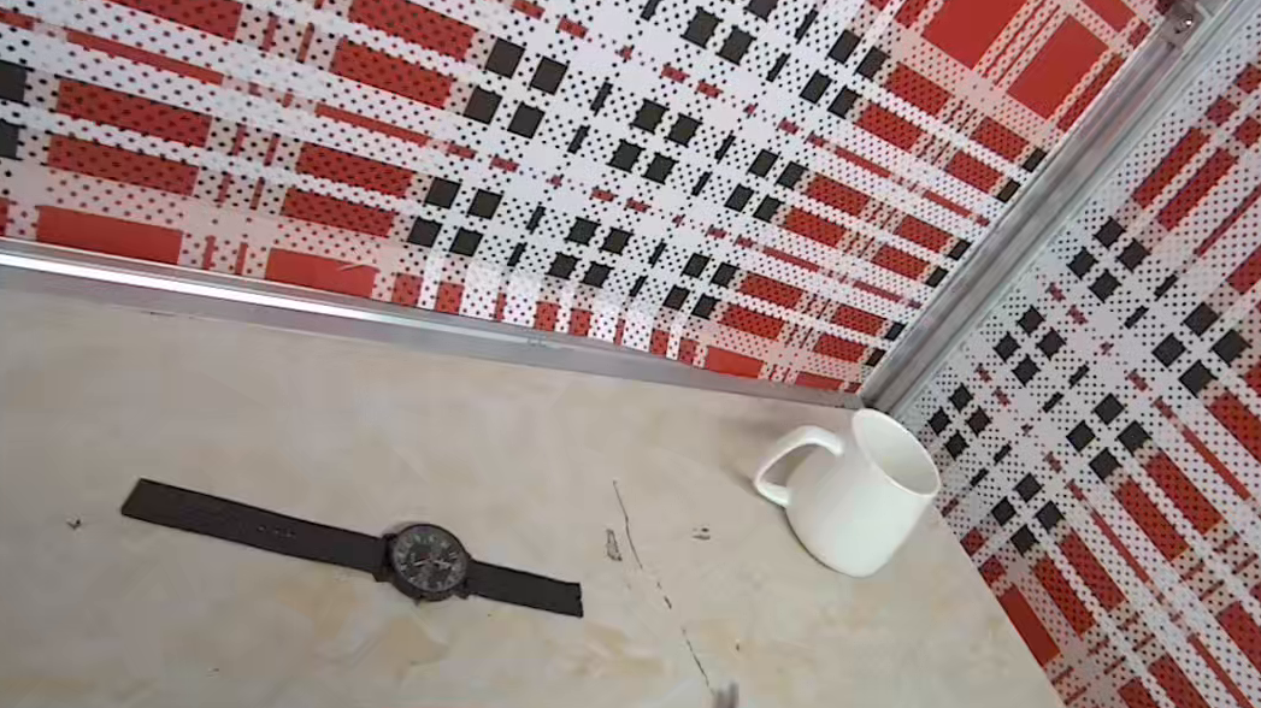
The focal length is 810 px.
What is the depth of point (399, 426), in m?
0.477
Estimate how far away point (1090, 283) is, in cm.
74.3
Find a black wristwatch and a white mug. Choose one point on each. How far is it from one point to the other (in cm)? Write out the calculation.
Black wristwatch: at (414, 558), depth ≈ 41.1 cm
White mug: at (856, 493), depth ≈ 57.2 cm
Difference in the image plane ≈ 25.1 cm
Depth difference = 57.2 - 41.1 = 16.1 cm
Straight-line distance = √(difference in the image plane² + depth difference²) = √(25.1² + 16.1²) = 29.8 cm
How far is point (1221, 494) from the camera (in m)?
0.642
